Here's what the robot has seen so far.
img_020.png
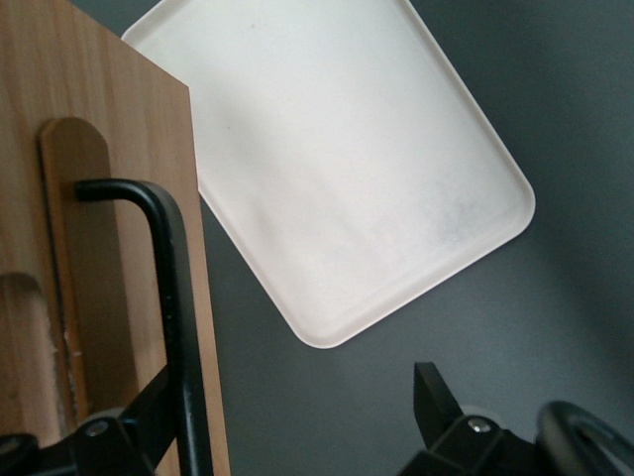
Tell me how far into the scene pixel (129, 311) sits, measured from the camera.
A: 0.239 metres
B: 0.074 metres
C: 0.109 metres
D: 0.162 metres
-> D
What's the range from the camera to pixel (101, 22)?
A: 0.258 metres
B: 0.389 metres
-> B
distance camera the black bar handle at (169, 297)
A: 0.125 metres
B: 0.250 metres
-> A
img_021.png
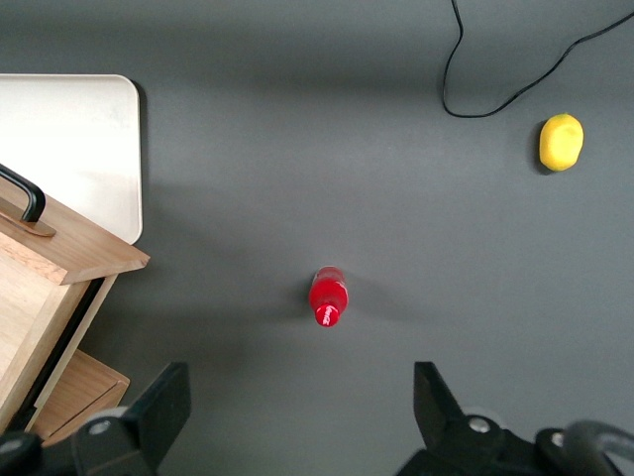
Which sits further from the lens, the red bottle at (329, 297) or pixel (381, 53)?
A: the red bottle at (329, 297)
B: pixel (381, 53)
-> B
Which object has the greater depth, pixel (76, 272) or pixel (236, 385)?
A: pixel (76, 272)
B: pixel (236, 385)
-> B
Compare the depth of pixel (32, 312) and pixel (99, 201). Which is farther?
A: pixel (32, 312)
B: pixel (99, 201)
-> B
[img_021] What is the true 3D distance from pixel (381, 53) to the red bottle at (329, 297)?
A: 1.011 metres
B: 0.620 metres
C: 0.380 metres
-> C
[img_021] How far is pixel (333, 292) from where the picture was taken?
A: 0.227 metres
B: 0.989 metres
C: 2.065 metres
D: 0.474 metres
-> D
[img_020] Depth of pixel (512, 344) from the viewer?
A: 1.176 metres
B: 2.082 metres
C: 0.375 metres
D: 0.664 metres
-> C
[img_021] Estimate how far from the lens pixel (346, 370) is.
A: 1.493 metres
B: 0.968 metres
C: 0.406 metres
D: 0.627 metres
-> D
